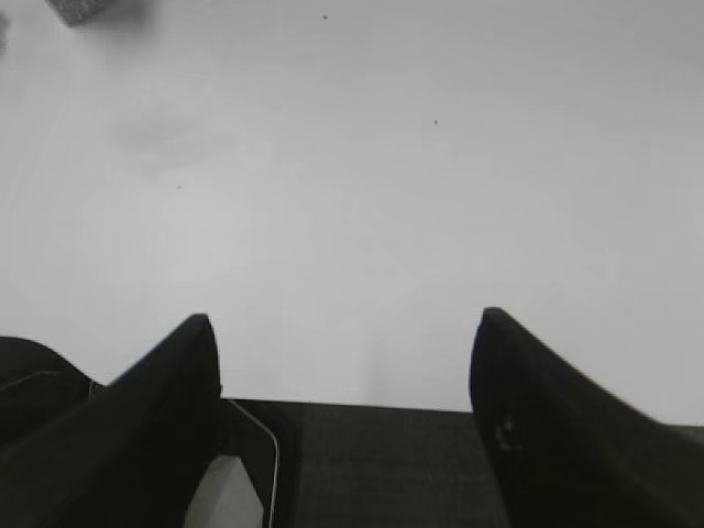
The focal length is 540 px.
Question: How far is the spot at (x=494, y=352) from me, looking through this camera?
A. 4 inches
B. 2 inches
Answer: A

Question: Tell me how far it is between the spot at (x=217, y=80) and the spot at (x=616, y=432).
A. 11 inches
B. 22 inches
Answer: A

Question: depth from camera for the spot at (x=616, y=432)
A. 6 inches
B. 3 inches
Answer: B

Question: From where the camera is, is the spot at (x=568, y=506) the more distant one compared to the spot at (x=520, y=295)?
A. Yes
B. No
Answer: B

Question: Work out which of the spot at (x=67, y=492) and the spot at (x=153, y=343) is closer to the camera.
A. the spot at (x=67, y=492)
B. the spot at (x=153, y=343)
Answer: A

